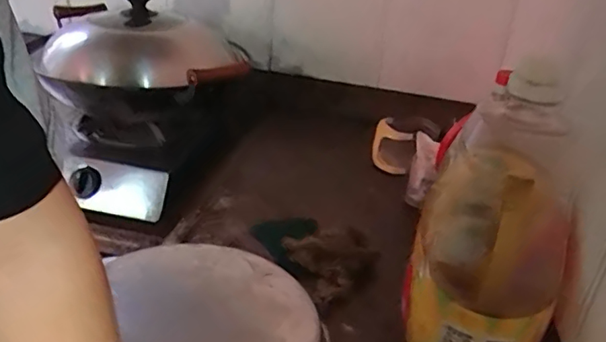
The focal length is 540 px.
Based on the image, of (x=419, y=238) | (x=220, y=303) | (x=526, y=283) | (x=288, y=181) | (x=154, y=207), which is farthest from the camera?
(x=288, y=181)

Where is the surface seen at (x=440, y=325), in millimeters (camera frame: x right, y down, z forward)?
(132, 148, 511)

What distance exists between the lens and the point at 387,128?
0.983 meters

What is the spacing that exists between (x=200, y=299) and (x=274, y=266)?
0.360 ft

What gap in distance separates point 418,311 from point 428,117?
0.609 meters

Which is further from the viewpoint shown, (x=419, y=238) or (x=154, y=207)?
(x=154, y=207)

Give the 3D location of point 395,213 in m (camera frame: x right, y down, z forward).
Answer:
(0.184, 0.083, 1.065)

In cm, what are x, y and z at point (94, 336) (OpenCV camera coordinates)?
(-13.4, 10.7, 34.7)

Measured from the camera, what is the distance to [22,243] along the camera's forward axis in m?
0.319

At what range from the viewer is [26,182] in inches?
12.34

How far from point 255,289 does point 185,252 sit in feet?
0.338

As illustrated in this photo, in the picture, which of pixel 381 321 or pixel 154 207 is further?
pixel 154 207

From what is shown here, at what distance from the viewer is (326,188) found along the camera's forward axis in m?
1.196

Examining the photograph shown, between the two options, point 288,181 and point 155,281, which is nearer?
point 155,281

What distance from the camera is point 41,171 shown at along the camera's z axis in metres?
0.315

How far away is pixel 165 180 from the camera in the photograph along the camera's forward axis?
36.70 inches

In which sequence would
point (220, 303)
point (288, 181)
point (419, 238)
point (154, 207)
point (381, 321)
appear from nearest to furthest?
1. point (419, 238)
2. point (220, 303)
3. point (381, 321)
4. point (154, 207)
5. point (288, 181)

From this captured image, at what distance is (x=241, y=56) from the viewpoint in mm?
1039

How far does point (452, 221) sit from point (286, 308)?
0.689 ft

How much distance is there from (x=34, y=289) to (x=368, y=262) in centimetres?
49.4

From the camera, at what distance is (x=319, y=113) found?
123.8 cm

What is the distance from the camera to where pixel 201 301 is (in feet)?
1.966

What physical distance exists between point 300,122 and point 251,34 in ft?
0.813
